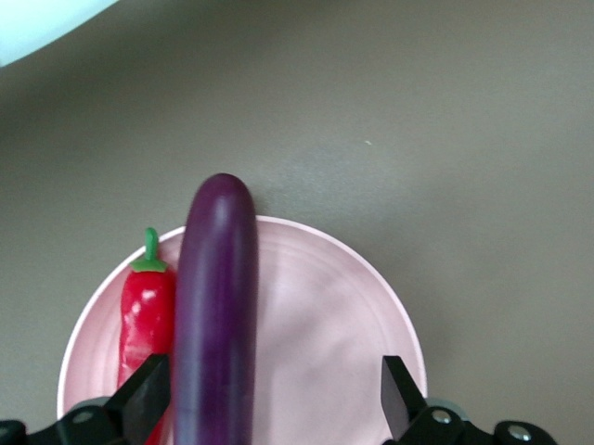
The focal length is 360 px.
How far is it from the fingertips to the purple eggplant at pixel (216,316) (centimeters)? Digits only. 3.5
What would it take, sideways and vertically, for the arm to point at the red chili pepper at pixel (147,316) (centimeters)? left 6.7 and up 1.5
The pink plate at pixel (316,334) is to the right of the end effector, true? Yes
